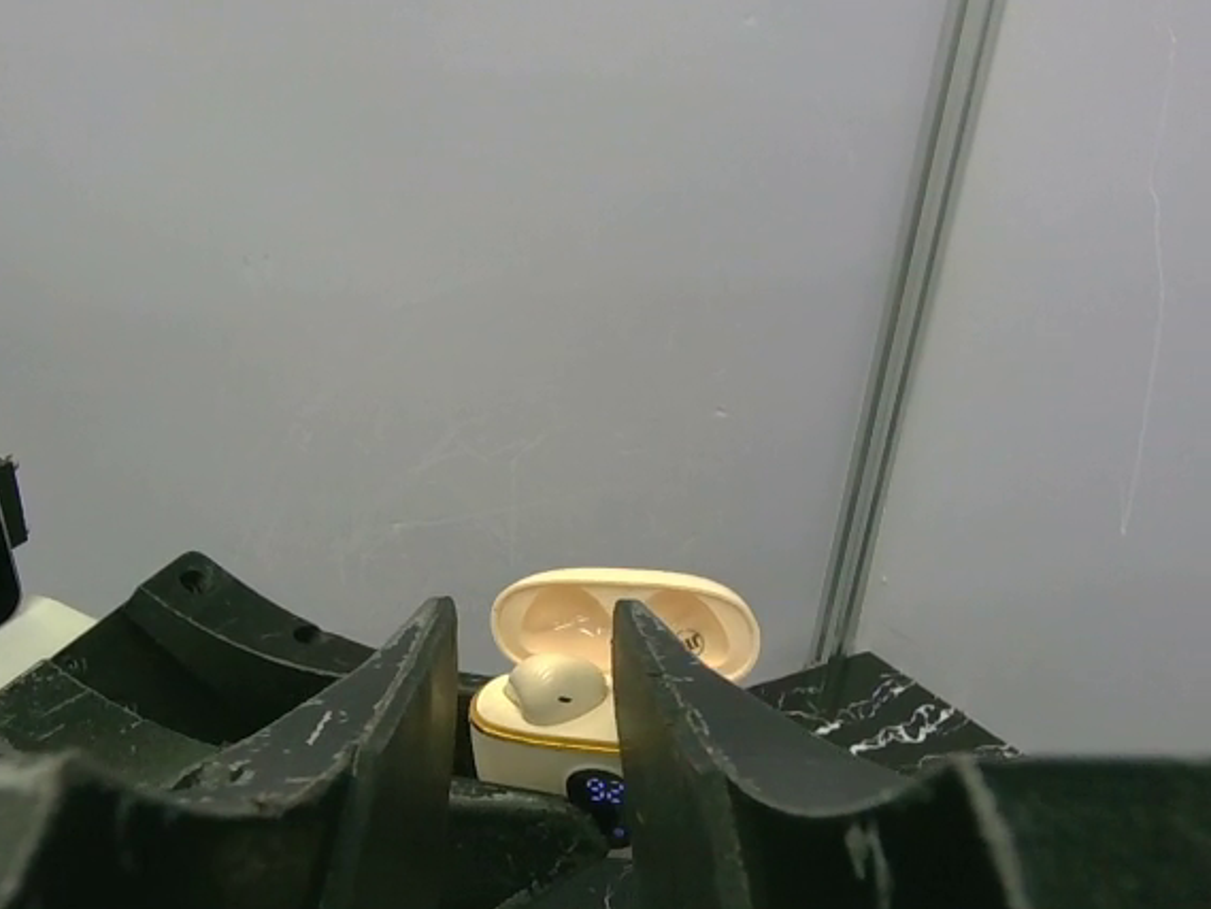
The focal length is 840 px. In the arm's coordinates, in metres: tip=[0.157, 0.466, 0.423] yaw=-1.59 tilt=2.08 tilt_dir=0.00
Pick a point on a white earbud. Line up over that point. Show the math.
White earbud: pixel (556, 688)
Where the gripper would land: (526, 685)
Error right in the picture ≈ 0.005 m
Error up in the picture ≈ -0.004 m
Picture right, in the arm's axes = (cos(yaw), sin(yaw)) = (cos(-1.59), sin(-1.59)) = (-0.019, -1.000)
Picture up, in the arm's axes = (-sin(yaw), cos(yaw)) = (1.000, -0.019)
Move = error right × picture right + error up × picture up = 0.005 × (-0.019, -1.000) + (-0.004) × (1.000, -0.019) = (-0.004, -0.005) m
Target = tip + move = (0.157, 0.466) + (-0.004, -0.005) = (0.153, 0.461) m
Distance to move = √((-0.004)² + (-0.005)²) = 0.006 m
Lined up before the move (within 0.02 m)? 0.006 < 0.02, so yes
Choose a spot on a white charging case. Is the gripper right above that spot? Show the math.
White charging case: pixel (552, 614)
Where the gripper would land: (526, 685)
Error right in the picture ≈ 0.005 m
Error up in the picture ≈ 0.016 m
Picture right, in the arm's axes = (cos(yaw), sin(yaw)) = (cos(-1.59), sin(-1.59)) = (-0.019, -1.000)
Picture up, in the arm's axes = (-sin(yaw), cos(yaw)) = (1.000, -0.019)
Move = error right × picture right + error up × picture up = 0.005 × (-0.019, -1.000) + 0.016 × (1.000, -0.019) = (0.016, -0.005) m
Target = tip + move = (0.157, 0.466) + (0.016, -0.005) = (0.173, 0.461) m
Distance to move = √(0.016² + (-0.005)²) = 0.017 m
Lined up (within 0.02 m)? 0.017 < 0.02, so yes
